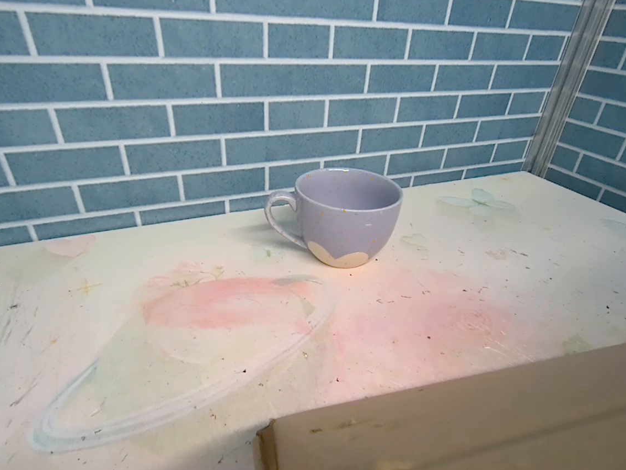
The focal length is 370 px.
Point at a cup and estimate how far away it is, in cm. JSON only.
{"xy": [343, 212], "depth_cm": 37.1}
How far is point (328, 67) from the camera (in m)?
0.519
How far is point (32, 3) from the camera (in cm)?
36.5
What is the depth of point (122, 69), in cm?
42.1
